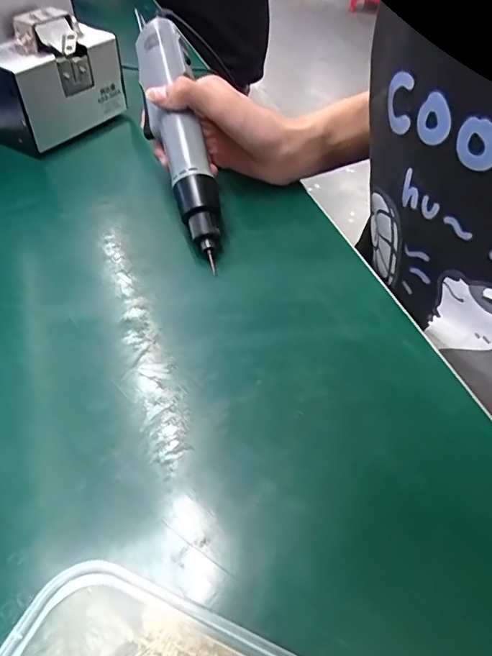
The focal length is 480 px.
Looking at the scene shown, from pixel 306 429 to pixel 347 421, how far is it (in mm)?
25

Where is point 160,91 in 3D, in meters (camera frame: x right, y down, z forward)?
(-0.068, -0.186, 0.378)

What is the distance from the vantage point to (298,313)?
0.33 metres

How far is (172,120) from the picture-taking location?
384 millimetres

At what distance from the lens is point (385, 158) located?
0.31 metres

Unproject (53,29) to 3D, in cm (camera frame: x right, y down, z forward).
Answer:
(-18.8, -29.2, 46.9)

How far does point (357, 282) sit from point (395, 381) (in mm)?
91

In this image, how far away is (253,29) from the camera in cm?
120.0

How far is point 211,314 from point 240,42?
108.9 centimetres

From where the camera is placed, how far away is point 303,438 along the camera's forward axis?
0.845ft

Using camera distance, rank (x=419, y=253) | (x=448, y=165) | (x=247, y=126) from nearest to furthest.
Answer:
(x=448, y=165), (x=419, y=253), (x=247, y=126)

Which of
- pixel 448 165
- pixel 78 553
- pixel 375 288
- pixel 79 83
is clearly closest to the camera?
pixel 78 553

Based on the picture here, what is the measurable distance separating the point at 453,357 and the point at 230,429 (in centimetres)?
15.2

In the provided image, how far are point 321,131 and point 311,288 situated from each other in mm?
154

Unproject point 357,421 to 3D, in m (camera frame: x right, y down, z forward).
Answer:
(0.063, 0.052, 0.268)

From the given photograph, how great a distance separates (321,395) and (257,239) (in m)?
0.16

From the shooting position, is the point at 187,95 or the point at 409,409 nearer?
the point at 409,409

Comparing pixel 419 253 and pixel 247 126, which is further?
pixel 247 126

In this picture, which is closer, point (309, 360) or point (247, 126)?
point (309, 360)

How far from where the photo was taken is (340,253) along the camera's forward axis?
1.207 feet

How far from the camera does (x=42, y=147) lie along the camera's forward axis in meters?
0.49

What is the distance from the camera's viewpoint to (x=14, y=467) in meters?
0.26

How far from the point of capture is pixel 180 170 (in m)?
0.37
